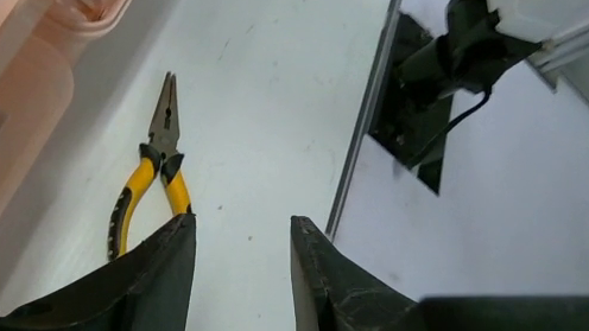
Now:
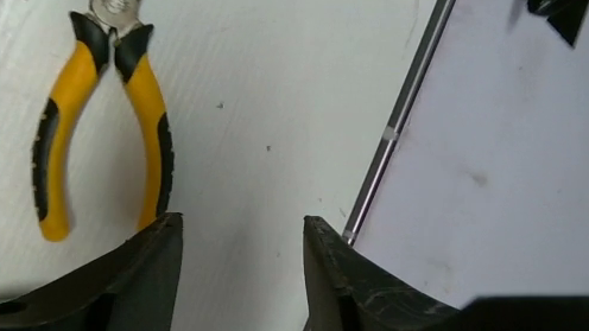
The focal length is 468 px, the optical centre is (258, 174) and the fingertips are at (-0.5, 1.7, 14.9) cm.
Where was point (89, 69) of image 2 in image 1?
[149, 172]
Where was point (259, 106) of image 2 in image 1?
[243, 210]
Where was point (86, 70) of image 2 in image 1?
[147, 172]
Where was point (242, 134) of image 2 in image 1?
[233, 228]
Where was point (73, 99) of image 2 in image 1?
[139, 186]
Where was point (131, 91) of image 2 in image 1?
[170, 190]
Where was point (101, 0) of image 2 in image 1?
[158, 137]
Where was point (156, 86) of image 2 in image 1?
[185, 187]
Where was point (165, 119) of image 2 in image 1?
[190, 207]
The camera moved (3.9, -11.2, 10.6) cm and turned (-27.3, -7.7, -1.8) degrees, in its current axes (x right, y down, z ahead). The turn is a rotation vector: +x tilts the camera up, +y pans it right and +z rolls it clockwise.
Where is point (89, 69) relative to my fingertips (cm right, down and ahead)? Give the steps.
Same point in image 1: (149, 172)
Lens distortion: small
Without the rotation = (149, 172) rotated by (27.3, 7.7, 1.8) degrees = (209, -70)
Shift in y = -70 − 69 = -139 px
Pixels from centre = -70 − 174 = -244 px
Depth = (focal length × move down − pixels from centre × move ahead) / shift = (468 × (-11.2) − (-244) × 10.6) / (-139) = (-5241.6 − (-2586.4)) / (-139) = -2655.2 / (-139) = 19.1 cm
Right of the camera = (x − centre x) × depth / focal length = (89 − 258) × 19.1 / 468 = -6.9 cm
Down from the camera = (y − centre y) × depth / focal length = (69 − 174) × 19.1 / 468 = -4.3 cm
Offset = (right, down, depth) − fingertips = (-6.9, -4.3, 19.1) − (-0.5, 1.7, 14.9) = (-6.4, -6.0, 4.2) cm
If I closed now, would that point be between the fingertips? no
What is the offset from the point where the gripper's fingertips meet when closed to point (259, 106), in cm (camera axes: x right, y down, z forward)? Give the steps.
Same point in image 1: (243, 210)
Lens distortion: small
Without the rotation = (243, 210) rotated by (27.3, 7.7, 1.8) degrees = (311, -24)
Shift in y = -24 − 106 = -130 px
Pixels from centre = -24 − 174 = -198 px
Depth = (focal length × move down − pixels from centre × move ahead) / shift = (468 × (-11.2) − (-198) × 10.6) / (-130) = (-5241.6 − (-2098.8)) / (-130) = -3142.8 / (-130) = 24.2 cm
Right of the camera = (x − centre x) × depth / focal length = (259 − 258) × 24.2 / 468 = 0.1 cm
Down from the camera = (y − centre y) × depth / focal length = (106 − 174) × 24.2 / 468 = -3.5 cm
Offset = (right, down, depth) − fingertips = (0.1, -3.5, 24.2) − (-0.5, 1.7, 14.9) = (0.6, -5.2, 9.3) cm
If I closed now, would that point be between the fingertips? no
